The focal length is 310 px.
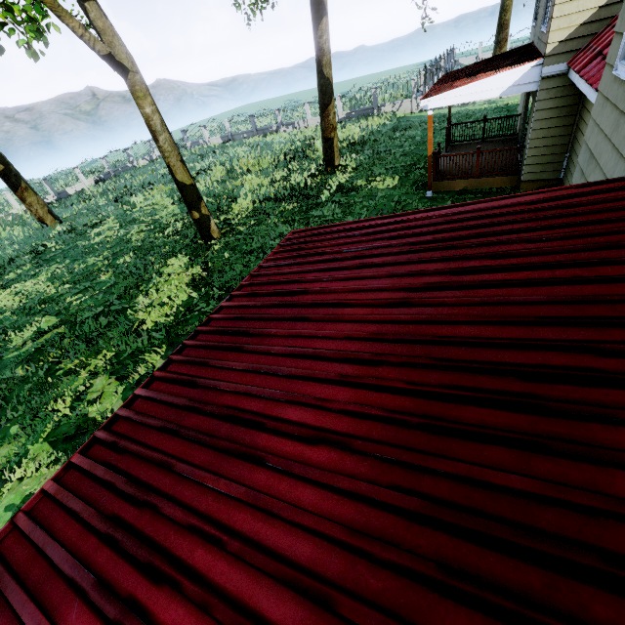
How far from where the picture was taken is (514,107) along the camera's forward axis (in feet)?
64.1

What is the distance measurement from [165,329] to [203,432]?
7539 millimetres

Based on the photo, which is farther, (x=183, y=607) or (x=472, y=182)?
(x=472, y=182)

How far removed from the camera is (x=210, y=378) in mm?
2209

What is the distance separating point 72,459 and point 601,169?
17.0 ft

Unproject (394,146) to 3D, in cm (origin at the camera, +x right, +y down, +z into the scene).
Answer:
(484, -983, 1856)

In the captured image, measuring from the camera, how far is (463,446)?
1.27 m

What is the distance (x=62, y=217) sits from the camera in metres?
23.8

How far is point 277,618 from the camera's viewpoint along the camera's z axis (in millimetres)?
1042

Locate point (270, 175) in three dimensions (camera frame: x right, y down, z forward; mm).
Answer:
(-2569, -8493, 19344)

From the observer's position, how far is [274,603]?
108 cm

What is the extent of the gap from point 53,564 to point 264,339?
158 centimetres

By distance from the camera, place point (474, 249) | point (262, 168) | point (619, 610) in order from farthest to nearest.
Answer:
1. point (262, 168)
2. point (474, 249)
3. point (619, 610)

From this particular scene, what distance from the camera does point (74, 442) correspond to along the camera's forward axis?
6.29 meters

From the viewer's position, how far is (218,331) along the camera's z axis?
267cm

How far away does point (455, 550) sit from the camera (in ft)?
3.36

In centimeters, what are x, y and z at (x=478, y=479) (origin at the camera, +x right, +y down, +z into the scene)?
(61, 62, 115)

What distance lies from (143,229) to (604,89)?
18051 mm

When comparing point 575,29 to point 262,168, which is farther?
point 262,168

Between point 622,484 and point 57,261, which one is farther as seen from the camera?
point 57,261

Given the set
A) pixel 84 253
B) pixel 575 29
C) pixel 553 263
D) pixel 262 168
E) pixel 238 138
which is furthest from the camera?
pixel 238 138

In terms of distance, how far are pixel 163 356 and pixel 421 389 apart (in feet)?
25.0

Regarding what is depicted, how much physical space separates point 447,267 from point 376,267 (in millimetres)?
574
